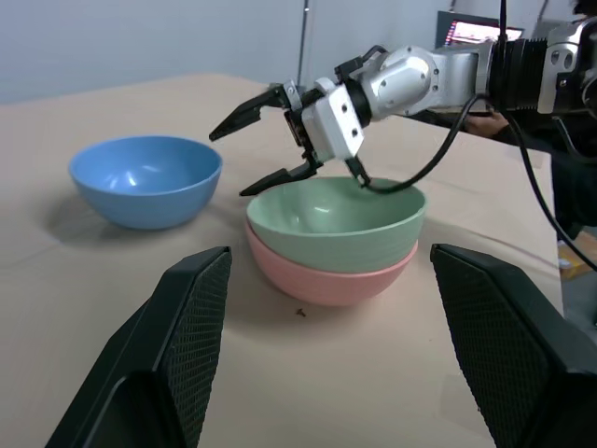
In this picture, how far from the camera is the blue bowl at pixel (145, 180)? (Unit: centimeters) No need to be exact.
40 cm
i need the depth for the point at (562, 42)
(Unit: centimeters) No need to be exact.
28 cm
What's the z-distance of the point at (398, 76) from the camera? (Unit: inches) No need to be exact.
12 in
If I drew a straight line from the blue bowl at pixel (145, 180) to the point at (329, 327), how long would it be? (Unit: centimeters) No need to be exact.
26 cm
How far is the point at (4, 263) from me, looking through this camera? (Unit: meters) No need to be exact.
0.30 m
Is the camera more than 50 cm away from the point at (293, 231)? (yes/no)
no
